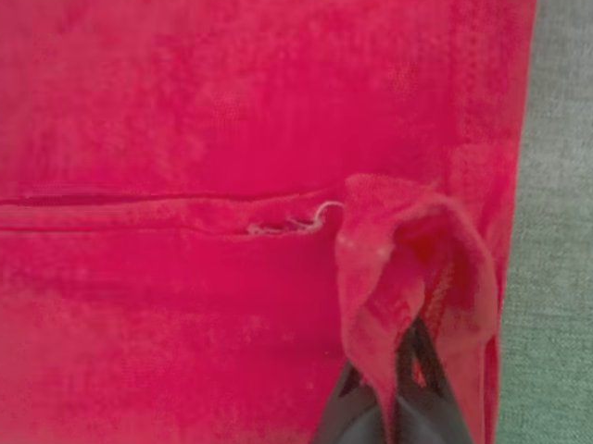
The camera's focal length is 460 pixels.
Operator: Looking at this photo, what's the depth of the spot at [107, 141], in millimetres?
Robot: Maybe 137 millimetres.
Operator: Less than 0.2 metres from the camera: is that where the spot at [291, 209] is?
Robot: yes
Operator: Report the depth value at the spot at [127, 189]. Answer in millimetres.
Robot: I'd say 133 millimetres.
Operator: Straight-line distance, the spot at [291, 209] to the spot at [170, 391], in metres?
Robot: approx 0.058 metres
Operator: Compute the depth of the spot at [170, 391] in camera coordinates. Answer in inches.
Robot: Roughly 4.9 inches.
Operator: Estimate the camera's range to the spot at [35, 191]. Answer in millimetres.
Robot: I'd estimate 140 millimetres.
